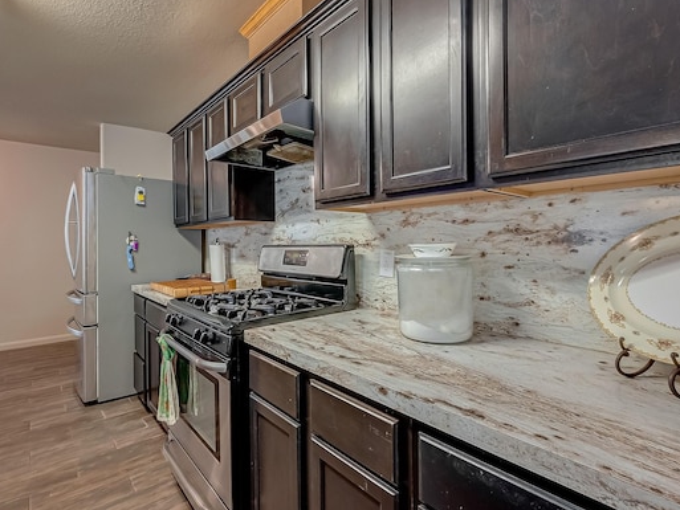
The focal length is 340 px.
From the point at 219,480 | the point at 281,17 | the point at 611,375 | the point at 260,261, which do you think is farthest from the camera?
the point at 260,261

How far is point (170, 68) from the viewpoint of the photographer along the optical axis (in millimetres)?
2349

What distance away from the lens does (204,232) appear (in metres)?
3.20

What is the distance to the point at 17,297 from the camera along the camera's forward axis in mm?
4025

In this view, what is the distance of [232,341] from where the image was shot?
1.31 m

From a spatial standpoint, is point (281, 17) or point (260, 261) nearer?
point (281, 17)

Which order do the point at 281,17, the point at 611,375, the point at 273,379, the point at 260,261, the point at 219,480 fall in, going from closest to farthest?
1. the point at 611,375
2. the point at 273,379
3. the point at 219,480
4. the point at 281,17
5. the point at 260,261

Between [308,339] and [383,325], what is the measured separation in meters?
0.36

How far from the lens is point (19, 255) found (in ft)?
13.2

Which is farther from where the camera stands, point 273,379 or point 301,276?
point 301,276

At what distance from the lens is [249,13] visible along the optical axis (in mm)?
1854

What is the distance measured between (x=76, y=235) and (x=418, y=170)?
284cm

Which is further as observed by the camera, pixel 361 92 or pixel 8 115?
pixel 8 115

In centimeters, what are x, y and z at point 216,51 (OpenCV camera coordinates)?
(-83, -137, 219)

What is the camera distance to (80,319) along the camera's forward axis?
2607mm

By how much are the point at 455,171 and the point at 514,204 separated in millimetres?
328

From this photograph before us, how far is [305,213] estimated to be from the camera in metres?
2.09

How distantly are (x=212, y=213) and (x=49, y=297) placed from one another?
142 inches

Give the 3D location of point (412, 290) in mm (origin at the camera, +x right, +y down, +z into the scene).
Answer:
(232, 116, 1164)

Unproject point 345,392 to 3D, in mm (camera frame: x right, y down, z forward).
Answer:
(8, 377, 961)

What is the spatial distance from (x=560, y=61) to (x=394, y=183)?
547 mm

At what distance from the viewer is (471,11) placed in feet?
3.34

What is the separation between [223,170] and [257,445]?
5.54 feet
